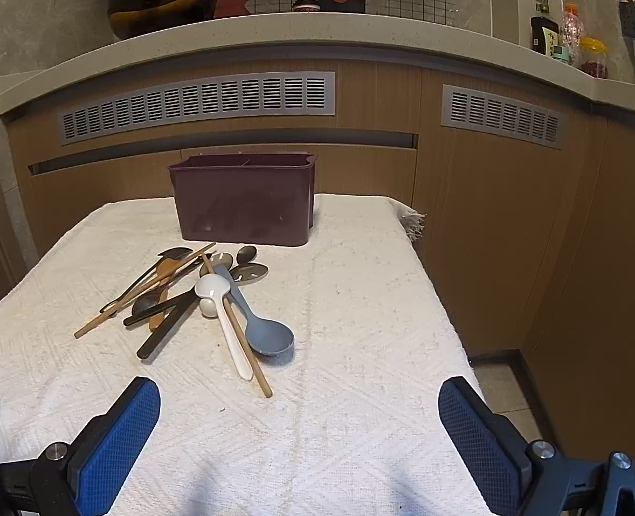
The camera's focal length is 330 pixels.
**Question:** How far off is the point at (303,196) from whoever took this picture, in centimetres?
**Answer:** I'd estimate 39.2 centimetres.

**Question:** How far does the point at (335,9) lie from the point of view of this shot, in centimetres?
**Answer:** About 87.1 centimetres.

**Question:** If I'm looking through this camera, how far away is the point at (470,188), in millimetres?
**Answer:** Close to 597 millimetres.

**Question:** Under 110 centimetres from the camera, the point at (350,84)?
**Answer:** yes

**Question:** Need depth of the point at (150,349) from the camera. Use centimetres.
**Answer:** I'd estimate 24.0 centimetres.

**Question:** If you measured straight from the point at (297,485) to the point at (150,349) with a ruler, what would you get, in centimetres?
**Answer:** 16.0 centimetres

